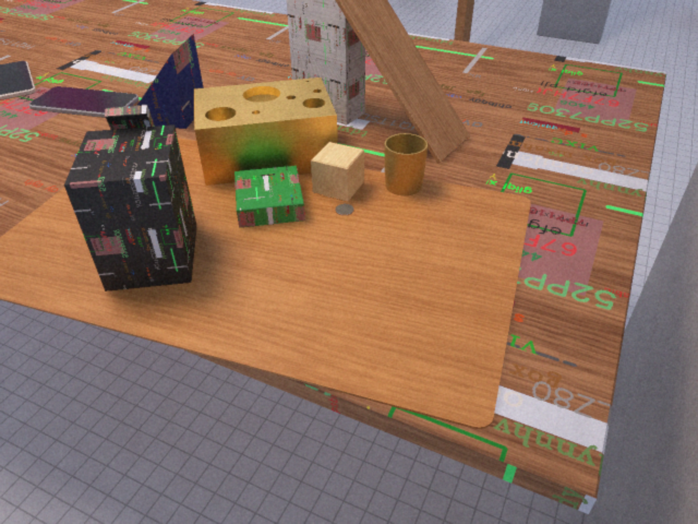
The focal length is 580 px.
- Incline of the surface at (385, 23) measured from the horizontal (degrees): 48
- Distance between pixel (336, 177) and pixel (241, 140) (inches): 5.0
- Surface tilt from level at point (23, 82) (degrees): 0
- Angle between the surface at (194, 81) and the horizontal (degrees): 90
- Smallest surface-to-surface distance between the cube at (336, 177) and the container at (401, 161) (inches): 1.0
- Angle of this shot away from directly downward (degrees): 50
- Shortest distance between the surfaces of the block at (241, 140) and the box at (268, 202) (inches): 0.6
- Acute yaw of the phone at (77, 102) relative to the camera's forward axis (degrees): 76
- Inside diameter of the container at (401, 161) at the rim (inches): 1.9
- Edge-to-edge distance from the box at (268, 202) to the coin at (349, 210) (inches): 1.5
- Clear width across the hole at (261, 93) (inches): 1.9
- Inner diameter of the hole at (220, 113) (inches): 1.5
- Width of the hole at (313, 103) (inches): 1.2
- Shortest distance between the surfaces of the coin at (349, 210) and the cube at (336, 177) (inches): 0.2
